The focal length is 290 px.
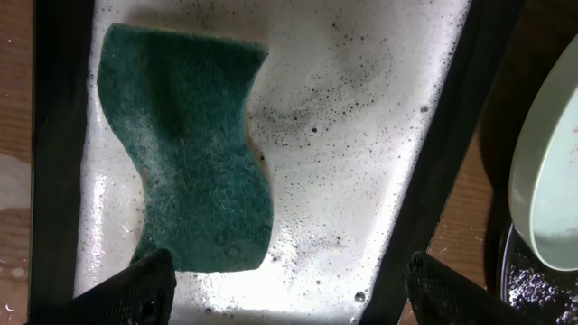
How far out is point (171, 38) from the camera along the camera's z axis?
4.91 inches

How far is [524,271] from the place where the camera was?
223mm

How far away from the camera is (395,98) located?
0.540 ft

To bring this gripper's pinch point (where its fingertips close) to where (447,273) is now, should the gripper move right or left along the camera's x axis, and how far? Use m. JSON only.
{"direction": "right", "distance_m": 0.042}

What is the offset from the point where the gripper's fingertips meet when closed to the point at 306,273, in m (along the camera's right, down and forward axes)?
(0.010, 0.038, 0.094)

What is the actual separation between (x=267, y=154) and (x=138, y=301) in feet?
0.323

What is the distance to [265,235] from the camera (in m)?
0.166

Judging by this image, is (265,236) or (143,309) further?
(265,236)

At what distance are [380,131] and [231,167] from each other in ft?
0.284

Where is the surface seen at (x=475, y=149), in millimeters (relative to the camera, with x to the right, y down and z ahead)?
(121, -9, 192)

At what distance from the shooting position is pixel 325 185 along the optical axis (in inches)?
6.82

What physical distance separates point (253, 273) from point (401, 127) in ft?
0.415

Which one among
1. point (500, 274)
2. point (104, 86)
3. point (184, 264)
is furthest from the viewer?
point (500, 274)

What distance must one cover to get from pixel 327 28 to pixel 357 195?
0.314 feet

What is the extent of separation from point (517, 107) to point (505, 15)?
0.066 m

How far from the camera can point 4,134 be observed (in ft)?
0.480

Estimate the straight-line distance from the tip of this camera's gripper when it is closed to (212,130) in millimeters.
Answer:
77

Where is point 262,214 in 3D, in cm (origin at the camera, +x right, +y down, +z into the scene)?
(-1.6, 2.9, 16.3)

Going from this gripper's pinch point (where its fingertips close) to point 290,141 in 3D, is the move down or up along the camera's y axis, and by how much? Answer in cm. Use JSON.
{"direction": "up", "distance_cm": 4.5}

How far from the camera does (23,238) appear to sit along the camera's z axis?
16.2 cm

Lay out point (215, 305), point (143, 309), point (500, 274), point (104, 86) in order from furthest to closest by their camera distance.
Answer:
point (500, 274)
point (215, 305)
point (104, 86)
point (143, 309)

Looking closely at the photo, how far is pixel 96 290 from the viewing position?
0.065 meters

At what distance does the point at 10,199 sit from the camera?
6.12 inches

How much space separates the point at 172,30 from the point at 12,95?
0.086m

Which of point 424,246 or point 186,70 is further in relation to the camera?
point 424,246

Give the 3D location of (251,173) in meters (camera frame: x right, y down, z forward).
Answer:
(-0.021, 0.006, 0.156)
